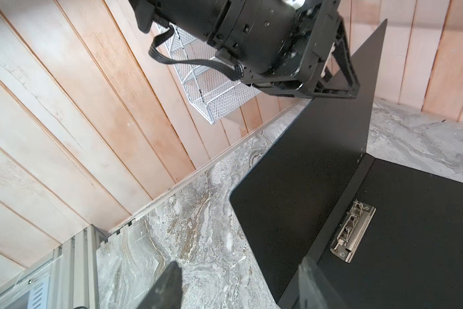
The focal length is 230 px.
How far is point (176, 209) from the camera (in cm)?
49.5
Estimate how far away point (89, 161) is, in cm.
48.6
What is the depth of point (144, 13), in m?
0.154
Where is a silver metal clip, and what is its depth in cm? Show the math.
Pixel: (353, 230)
Edges: (338, 257), (364, 203)
Size in the image = √((364 - 338)² + (257 - 203)²) = 60 px
True size ≈ 9.8 cm
Distance from the camera = focal length × true size / size in the image = 230 × 9.8 / 60 = 37.6 cm
